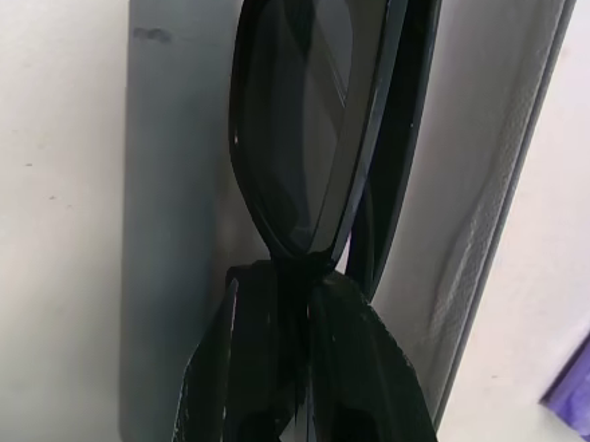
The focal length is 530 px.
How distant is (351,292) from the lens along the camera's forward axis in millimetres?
105

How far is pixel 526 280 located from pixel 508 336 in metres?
0.026

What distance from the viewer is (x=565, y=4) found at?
11.3 cm

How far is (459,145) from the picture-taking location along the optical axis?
0.141 m

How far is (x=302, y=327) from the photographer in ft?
0.379

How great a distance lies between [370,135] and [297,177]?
29mm

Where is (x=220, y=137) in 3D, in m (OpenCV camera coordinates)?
(-0.017, -0.020, 0.123)

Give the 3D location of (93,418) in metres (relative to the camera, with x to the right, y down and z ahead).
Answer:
(-0.066, 0.065, 0.165)

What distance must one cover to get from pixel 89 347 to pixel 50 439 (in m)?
0.038

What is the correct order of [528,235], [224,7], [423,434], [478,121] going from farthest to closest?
[528,235], [478,121], [224,7], [423,434]

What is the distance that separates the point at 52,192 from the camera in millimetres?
135

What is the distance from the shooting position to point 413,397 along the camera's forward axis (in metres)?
0.082

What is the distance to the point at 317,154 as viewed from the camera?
0.370 feet

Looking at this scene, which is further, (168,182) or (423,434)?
(168,182)

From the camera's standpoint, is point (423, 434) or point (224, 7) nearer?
point (423, 434)

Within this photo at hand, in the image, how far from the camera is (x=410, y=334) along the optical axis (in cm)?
15.8

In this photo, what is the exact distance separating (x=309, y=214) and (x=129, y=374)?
0.073 metres

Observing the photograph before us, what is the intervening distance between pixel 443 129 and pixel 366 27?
0.064 meters

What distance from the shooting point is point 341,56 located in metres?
0.100

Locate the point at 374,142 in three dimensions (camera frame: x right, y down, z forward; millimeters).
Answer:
(14, -14, 95)

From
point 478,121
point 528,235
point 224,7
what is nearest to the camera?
point 224,7

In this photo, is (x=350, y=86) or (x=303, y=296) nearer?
(x=350, y=86)
